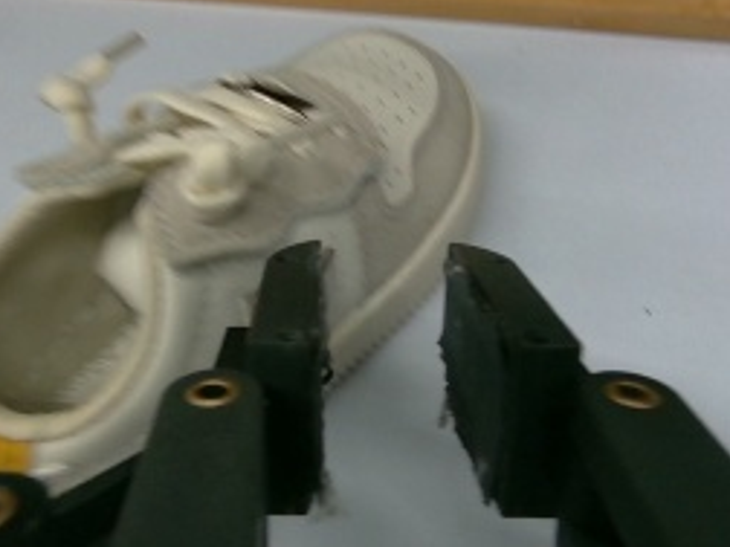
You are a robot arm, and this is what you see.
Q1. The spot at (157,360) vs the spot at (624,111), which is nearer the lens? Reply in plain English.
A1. The spot at (157,360), I think.

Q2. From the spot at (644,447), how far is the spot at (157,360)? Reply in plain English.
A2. Close to 6.8cm.

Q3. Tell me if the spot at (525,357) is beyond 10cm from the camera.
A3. no

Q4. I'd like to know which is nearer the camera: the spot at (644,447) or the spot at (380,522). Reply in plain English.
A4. The spot at (644,447) sits closer.

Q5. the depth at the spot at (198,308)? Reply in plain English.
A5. 9.7cm, roughly.

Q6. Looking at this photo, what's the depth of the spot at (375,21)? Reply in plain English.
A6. Roughly 23.3cm from the viewpoint.

